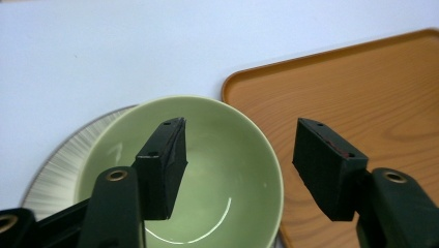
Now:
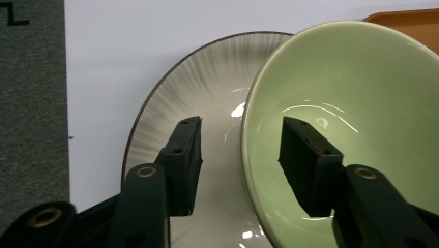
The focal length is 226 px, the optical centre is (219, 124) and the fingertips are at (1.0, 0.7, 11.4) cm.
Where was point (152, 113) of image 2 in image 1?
[43, 183]
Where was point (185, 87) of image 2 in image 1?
[77, 157]
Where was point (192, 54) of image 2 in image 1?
[77, 132]
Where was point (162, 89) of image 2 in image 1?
[51, 164]
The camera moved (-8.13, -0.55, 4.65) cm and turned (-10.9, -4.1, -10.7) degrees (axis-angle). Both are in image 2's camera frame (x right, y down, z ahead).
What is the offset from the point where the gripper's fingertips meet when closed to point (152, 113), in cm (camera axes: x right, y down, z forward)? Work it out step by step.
Match in image 1: (43, 183)
Lens distortion: small
Corrected for the turn = (43, 183) rotated by (10.9, 4.1, 10.7) degrees = (67, 108)
Shift in x = 67 − 152 = -85 px
Pixels from centre = 67 − 219 = -152 px
Depth = (focal length × move right − pixels from centre × move ahead) / shift = (226 × (-8.13) − (-152) × 4.65) / (-85) = (-1837.38 − (-706.8)) / (-85) = -1130.58 / (-85) = 13.3 cm
Right of the camera = (x − centre x) × depth / focal length = (152 − 219) × 13.3 / 226 = -3.9 cm
Down from the camera = (y − centre y) × depth / focal length = (113 − 124) × 13.3 / 226 = -0.6 cm
Offset = (right, down, depth) − fingertips = (-3.9, -0.6, 13.3) − (1.0, 0.7, 11.4) = (-4.9, -1.3, 1.9) cm
Would the fingertips close on that exact spot? no
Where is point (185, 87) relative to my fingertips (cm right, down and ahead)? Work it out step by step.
Match in image 1: (77, 157)
Lens distortion: small
Corrected for the turn = (77, 157) rotated by (10.9, 4.1, 10.7) degrees = (99, 89)
Shift in x = 99 − 185 = -86 px
Pixels from centre = 99 − 219 = -120 px
Depth = (focal length × move right − pixels from centre × move ahead) / shift = (226 × (-8.13) − (-120) × 4.65) / (-86) = (-1837.38 − (-558)) / (-86) = -1279.38 / (-86) = 14.9 cm
Right of the camera = (x − centre x) × depth / focal length = (185 − 219) × 14.9 / 226 = -2.2 cm
Down from the camera = (y − centre y) × depth / focal length = (87 − 124) × 14.9 / 226 = -2.4 cm
Offset = (right, down, depth) − fingertips = (-2.2, -2.4, 14.9) − (1.0, 0.7, 11.4) = (-3.2, -3.1, 3.5) cm
Would the fingertips close on that exact spot? no
